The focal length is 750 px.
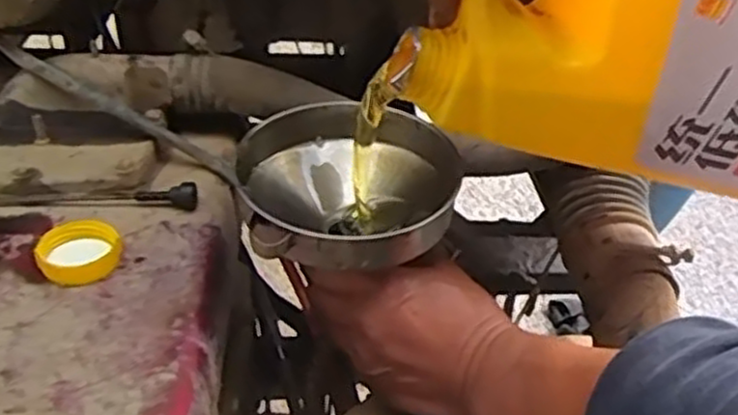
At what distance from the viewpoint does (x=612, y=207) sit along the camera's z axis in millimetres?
563

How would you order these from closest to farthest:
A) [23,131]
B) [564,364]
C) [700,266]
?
[564,364] → [23,131] → [700,266]

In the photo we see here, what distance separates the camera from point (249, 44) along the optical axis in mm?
1202

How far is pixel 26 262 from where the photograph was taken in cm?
45.2

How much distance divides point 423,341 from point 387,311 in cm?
2.7

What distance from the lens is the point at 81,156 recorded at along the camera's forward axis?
0.521m

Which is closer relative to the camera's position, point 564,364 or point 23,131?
point 564,364

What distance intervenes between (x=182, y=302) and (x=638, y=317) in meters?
0.295

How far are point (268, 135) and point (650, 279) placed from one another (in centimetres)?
27.7

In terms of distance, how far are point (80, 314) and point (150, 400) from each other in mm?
75

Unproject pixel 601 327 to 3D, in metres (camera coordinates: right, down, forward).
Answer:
(0.158, 0.082, 0.509)

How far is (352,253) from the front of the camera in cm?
41.3

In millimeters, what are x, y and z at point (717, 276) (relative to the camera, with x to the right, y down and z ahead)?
(759, 151, 1626)

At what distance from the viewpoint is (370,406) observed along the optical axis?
0.502m

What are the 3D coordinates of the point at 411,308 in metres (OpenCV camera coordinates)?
(0.025, 0.060, 0.441)

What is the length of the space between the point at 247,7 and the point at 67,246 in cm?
75.7

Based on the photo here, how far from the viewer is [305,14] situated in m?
1.210

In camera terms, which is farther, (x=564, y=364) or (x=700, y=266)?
(x=700, y=266)

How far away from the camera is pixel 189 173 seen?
1.781 feet

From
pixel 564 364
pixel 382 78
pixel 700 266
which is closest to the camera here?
pixel 564 364

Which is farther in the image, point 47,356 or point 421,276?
point 421,276

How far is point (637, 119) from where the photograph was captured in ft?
1.308

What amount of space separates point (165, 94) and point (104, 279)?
172mm
